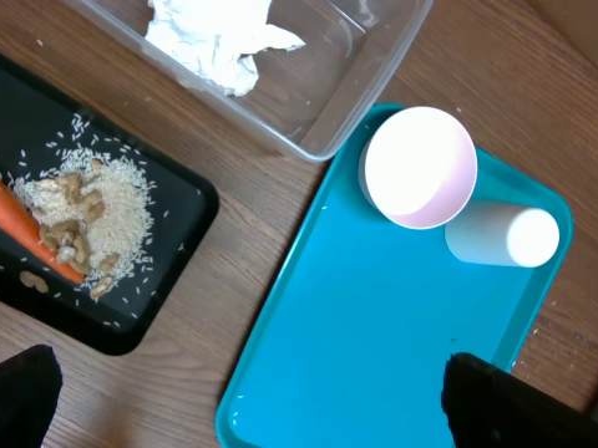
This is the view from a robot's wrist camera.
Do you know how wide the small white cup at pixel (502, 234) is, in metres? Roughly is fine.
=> 0.06 metres
